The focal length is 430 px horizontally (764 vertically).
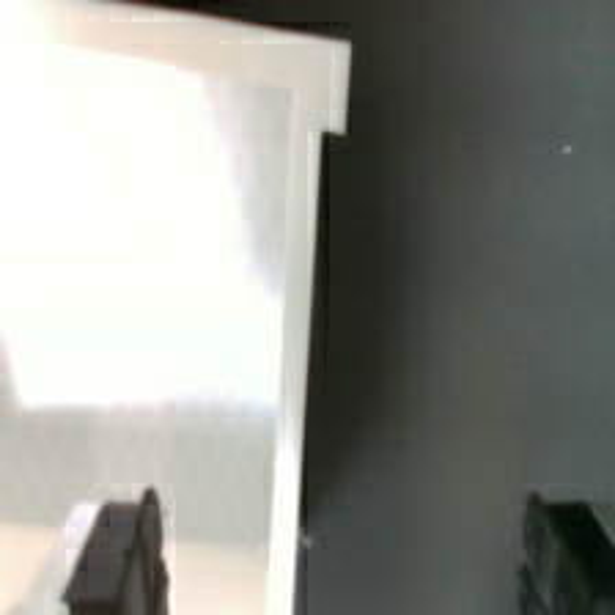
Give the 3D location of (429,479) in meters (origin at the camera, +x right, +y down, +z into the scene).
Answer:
(0.036, 0.030, 0.131)

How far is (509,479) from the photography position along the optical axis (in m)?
0.13

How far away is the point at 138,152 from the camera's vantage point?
0.11 meters

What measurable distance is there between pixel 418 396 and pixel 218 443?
0.193 ft

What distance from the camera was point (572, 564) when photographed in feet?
0.23

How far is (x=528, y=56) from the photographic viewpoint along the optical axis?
0.11 metres

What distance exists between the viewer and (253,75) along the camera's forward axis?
4.33 inches

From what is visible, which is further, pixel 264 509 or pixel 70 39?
pixel 264 509

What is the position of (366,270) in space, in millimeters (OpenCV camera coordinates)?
(15, -5, 120)

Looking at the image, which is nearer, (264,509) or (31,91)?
(31,91)

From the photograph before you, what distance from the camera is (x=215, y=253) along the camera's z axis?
11.7cm

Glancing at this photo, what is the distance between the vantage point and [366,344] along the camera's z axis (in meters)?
0.12

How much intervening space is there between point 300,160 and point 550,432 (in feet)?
0.29

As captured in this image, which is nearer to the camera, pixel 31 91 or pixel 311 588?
pixel 31 91

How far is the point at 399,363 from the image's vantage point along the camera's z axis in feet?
0.41

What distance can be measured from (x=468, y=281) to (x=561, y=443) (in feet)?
0.14

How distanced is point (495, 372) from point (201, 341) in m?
0.08
